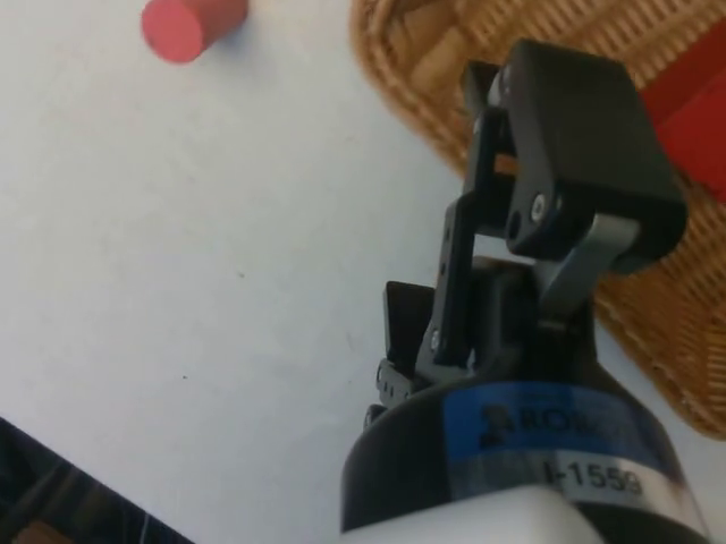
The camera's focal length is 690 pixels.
1. Give an estimate of the distance between the point at <106, 60> and the point at <668, 56>. Give it in cm.
28.6 cm.
2. Give the depth of the point at <166, 85> relative to the camera. Give it in cm.
38.0 cm.
3. Estimate the camera's range to the point at <496, 37>. Give it in cm.
31.7 cm.
4. I want to know how far the point at <496, 37> is from the point at <17, 312>. Give it in cm.
39.2 cm.
5. Depth to the point at <17, 312>, please. Give it in cm.
51.0 cm.
